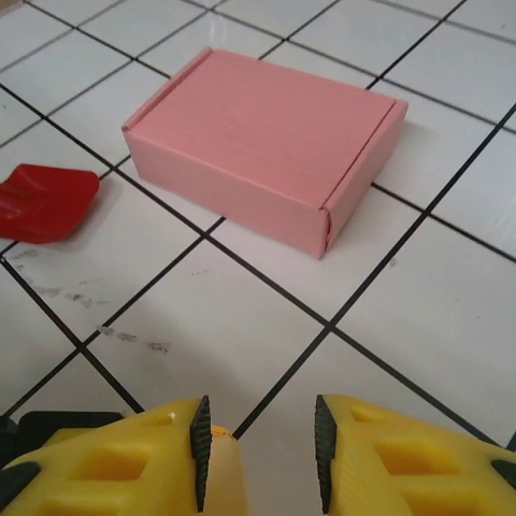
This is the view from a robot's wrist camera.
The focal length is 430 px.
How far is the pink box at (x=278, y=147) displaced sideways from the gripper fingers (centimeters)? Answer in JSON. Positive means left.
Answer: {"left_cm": -1.2}
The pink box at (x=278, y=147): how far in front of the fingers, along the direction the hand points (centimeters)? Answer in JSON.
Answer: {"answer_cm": 18.8}
